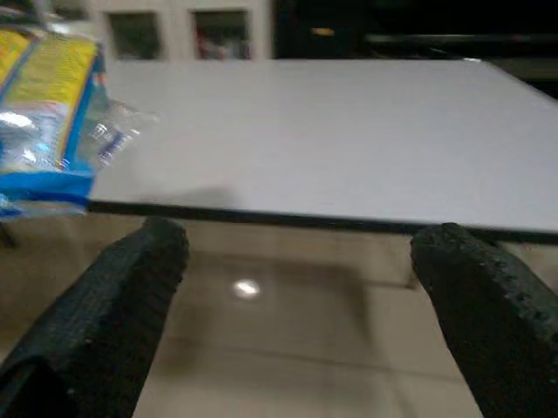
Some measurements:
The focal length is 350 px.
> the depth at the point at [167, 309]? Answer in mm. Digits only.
89
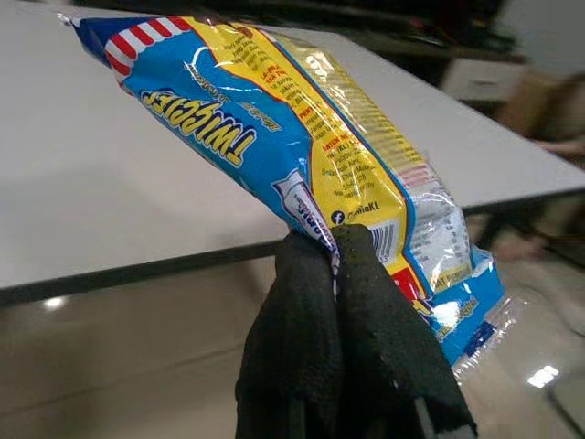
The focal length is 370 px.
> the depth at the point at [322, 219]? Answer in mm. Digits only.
95
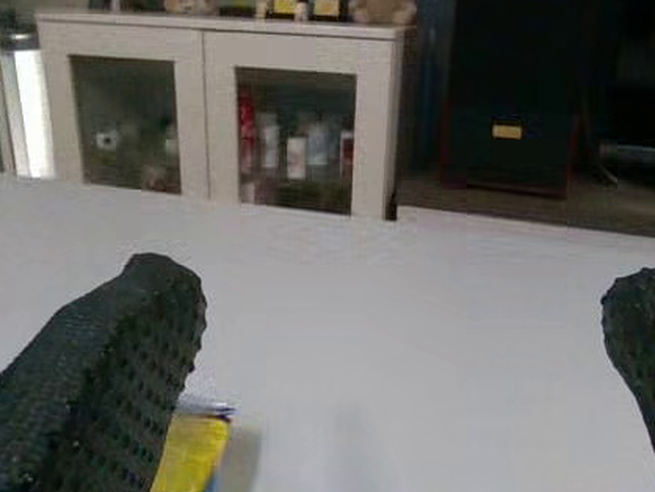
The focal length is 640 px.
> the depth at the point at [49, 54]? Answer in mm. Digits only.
1197
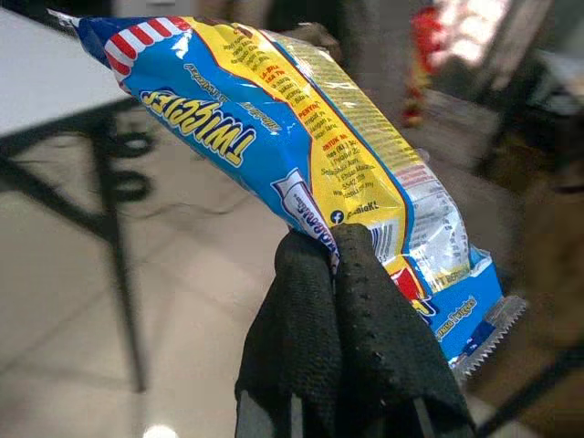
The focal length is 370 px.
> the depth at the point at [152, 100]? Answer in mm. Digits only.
100
